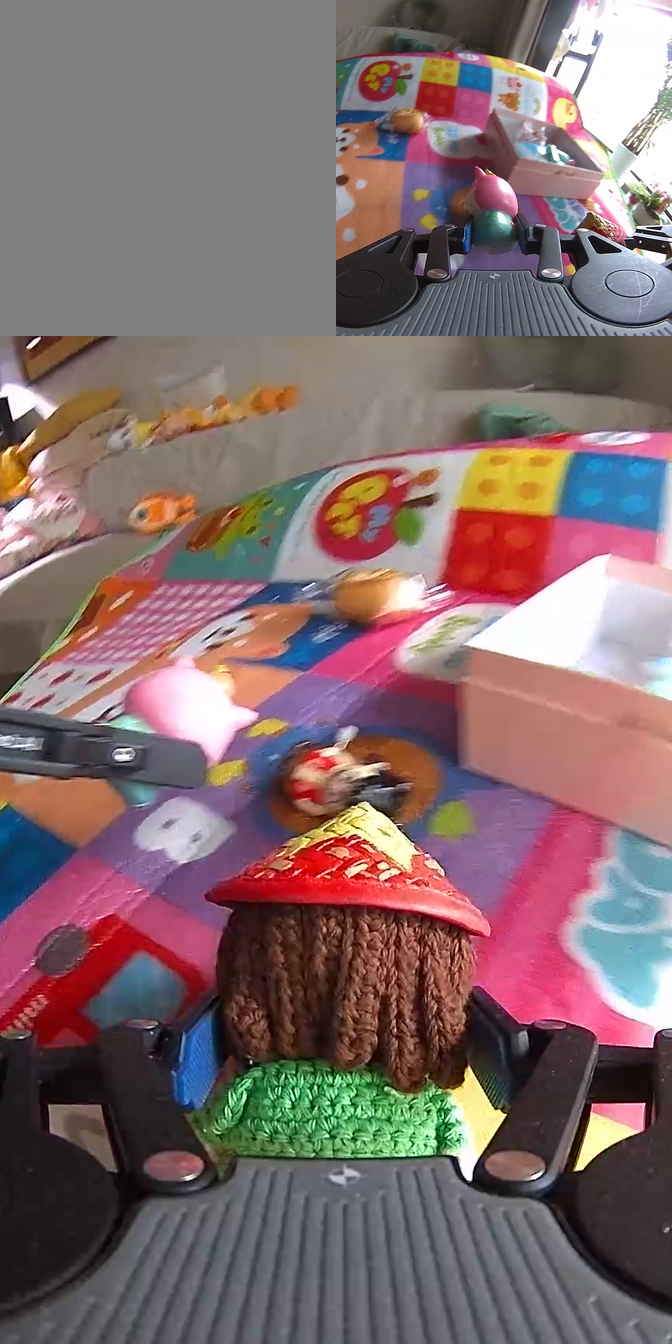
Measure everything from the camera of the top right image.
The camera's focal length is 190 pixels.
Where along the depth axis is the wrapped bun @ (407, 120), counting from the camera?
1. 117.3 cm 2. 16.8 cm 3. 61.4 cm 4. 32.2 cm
4

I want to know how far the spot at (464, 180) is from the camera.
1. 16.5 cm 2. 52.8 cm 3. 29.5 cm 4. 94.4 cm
3

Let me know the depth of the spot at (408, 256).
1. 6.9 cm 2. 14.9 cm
1

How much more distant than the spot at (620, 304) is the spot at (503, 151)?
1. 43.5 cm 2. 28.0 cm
2

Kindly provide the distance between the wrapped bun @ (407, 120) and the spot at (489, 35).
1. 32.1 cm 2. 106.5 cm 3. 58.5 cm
2

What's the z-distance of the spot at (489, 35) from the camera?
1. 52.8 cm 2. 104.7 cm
2

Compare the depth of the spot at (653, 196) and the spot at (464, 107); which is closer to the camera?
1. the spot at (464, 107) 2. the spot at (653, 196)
1

